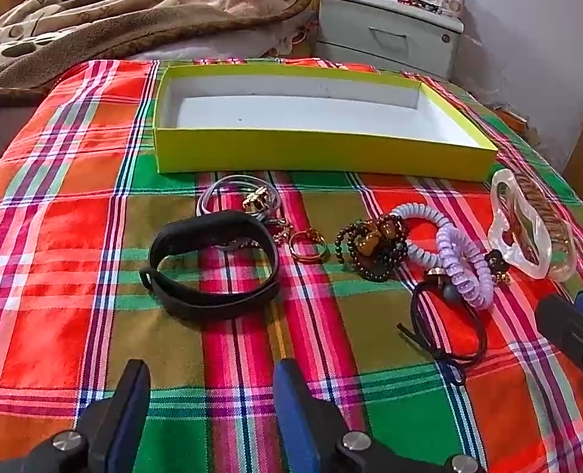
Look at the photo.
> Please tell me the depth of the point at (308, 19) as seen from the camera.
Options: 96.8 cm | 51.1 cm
96.8 cm
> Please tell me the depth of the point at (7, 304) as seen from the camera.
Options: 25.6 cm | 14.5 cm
14.5 cm
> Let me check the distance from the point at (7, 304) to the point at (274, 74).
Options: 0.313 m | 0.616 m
0.313 m
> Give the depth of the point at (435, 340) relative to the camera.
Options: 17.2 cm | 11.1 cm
17.2 cm
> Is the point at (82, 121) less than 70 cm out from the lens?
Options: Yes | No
Yes
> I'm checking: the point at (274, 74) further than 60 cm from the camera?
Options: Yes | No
No
